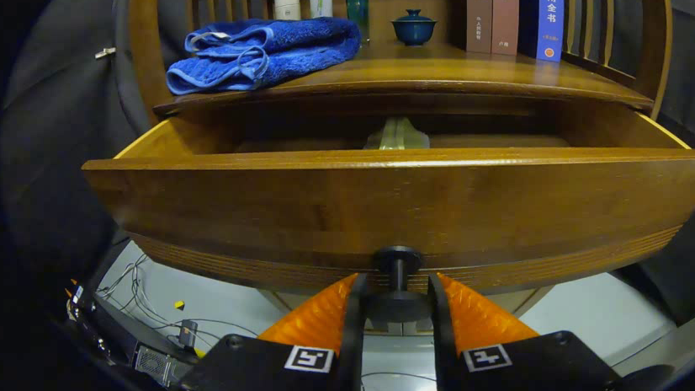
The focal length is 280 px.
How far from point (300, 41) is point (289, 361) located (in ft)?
0.916

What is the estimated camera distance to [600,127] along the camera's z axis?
7.95 inches

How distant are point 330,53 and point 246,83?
0.109m

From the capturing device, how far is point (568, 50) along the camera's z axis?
0.842ft

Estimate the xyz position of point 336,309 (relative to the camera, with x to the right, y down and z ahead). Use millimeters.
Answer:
(-6, 55, 107)

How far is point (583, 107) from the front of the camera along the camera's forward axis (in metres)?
0.225

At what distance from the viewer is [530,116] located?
0.309m

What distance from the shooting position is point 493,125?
311 millimetres

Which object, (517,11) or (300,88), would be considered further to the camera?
(517,11)

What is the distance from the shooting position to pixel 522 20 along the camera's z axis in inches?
10.38

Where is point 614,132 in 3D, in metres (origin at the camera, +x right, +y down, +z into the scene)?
(0.278, -0.069, 0.180)

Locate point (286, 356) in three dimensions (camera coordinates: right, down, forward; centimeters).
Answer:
(-2.1, 5.5, 6.8)

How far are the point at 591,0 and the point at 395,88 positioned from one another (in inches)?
13.26

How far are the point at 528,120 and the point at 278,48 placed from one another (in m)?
0.332

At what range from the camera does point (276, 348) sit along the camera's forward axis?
7.2 cm

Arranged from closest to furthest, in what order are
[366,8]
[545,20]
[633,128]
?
[633,128]
[545,20]
[366,8]

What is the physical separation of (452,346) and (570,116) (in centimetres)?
35.2

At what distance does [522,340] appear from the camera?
2.37 inches

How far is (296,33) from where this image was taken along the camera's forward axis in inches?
8.50

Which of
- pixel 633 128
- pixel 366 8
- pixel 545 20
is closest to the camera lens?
pixel 633 128

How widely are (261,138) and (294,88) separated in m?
0.188

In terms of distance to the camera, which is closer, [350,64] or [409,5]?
[350,64]

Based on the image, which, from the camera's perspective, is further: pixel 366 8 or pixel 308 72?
pixel 366 8
